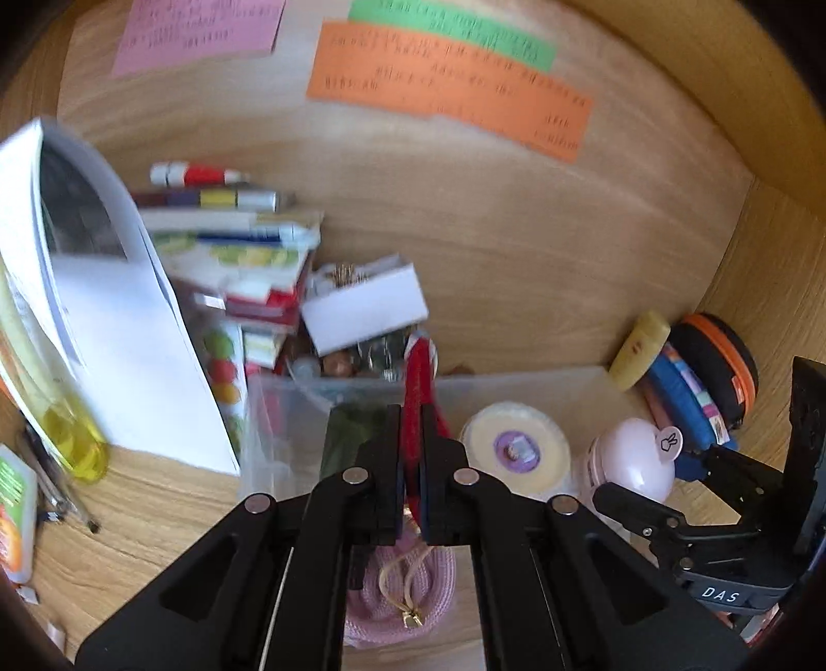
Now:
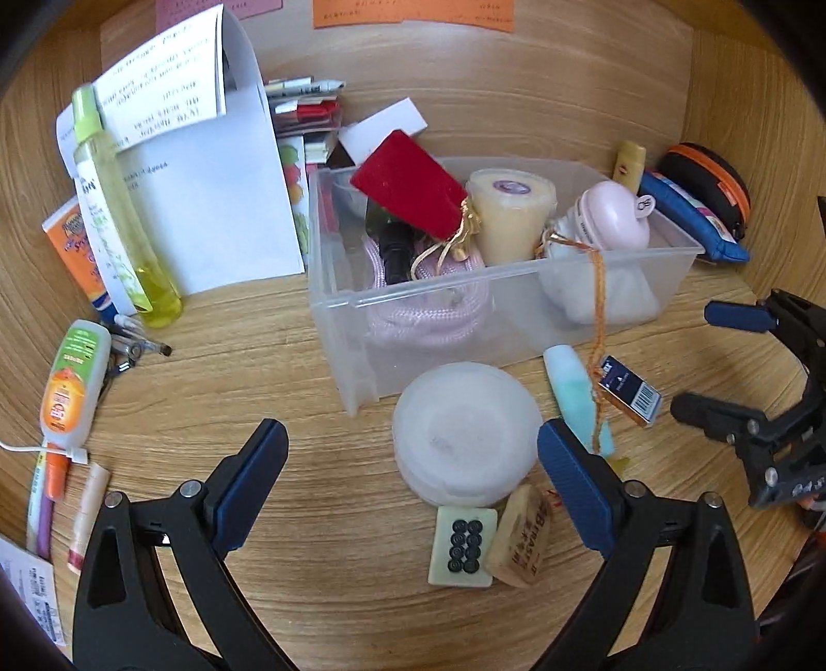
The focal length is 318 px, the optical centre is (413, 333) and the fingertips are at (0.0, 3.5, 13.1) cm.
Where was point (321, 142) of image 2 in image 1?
[267, 336]
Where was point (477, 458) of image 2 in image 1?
out of view
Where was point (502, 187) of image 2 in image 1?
[506, 452]
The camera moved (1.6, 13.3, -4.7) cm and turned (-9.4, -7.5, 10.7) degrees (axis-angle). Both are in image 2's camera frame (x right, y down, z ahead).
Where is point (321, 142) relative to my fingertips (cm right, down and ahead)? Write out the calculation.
Match in image 1: (267, 336)
Lens distortion: too large to triangulate
Depth ≈ 20.0 cm
Right of the camera ≈ -6.9 cm
Down from the camera ≈ -14.4 cm
Offset = (right, down, depth) − fingertips = (-6.9, -14.4, 20.0) − (0.0, 3.5, 13.1) = (-6.9, -17.9, 6.9) cm
Would closing now pinch that exact spot? no
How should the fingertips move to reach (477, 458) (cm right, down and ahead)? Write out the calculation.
Match in image 1: out of view, so can't triangulate
Depth ≈ 11.4 cm
Right of the camera ≈ 2.5 cm
Down from the camera ≈ 4.8 cm
Offset = (right, down, depth) − fingertips = (2.5, 4.8, 11.4) − (0.0, 3.5, 13.1) = (2.5, 1.3, -1.7) cm
Would closing now pinch that exact spot? maybe
